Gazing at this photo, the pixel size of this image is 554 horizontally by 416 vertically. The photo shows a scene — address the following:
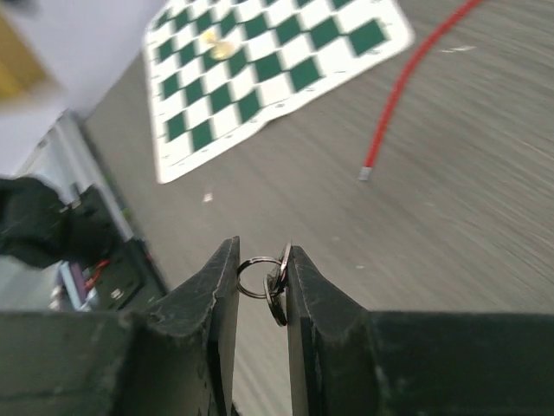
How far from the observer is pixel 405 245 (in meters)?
0.312

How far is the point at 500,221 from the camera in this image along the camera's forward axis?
283mm

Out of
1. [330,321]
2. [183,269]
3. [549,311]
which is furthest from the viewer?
[183,269]

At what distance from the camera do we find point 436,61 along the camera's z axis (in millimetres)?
345

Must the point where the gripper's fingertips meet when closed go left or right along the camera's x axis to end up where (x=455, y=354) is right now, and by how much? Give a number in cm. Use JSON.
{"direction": "right", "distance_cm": 2.1}

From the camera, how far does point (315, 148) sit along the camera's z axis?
1.254ft

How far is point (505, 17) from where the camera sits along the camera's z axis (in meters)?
0.326

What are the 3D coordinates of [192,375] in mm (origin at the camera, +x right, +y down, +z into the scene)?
(-14, 28, 63)

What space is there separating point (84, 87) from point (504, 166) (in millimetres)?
665

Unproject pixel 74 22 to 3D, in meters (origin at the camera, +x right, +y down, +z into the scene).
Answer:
(-0.322, -0.295, 0.587)

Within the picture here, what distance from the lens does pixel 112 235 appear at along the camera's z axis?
480mm

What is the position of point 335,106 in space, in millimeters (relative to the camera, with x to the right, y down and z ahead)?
(60, -104, 385)

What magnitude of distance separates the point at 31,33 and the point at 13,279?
386mm

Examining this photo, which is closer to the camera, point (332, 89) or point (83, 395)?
point (83, 395)

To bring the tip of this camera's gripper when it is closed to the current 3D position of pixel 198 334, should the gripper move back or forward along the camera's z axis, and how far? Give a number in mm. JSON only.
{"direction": "back", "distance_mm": 82}

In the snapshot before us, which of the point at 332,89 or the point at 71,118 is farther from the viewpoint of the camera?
the point at 71,118

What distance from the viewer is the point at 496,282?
0.273 metres

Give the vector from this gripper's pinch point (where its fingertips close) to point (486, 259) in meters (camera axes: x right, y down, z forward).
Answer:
(0.162, 0.021, 0.131)

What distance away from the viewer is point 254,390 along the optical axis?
0.340 metres

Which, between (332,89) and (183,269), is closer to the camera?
(332,89)

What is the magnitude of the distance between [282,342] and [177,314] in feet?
0.927

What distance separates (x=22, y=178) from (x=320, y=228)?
0.317 m

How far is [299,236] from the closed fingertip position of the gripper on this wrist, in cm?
21.5

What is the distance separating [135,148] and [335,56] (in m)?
0.305

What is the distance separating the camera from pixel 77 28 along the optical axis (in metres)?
0.594

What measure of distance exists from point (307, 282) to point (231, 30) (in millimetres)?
476

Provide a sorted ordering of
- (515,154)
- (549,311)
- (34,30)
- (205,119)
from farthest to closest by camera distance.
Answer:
(34,30)
(205,119)
(515,154)
(549,311)
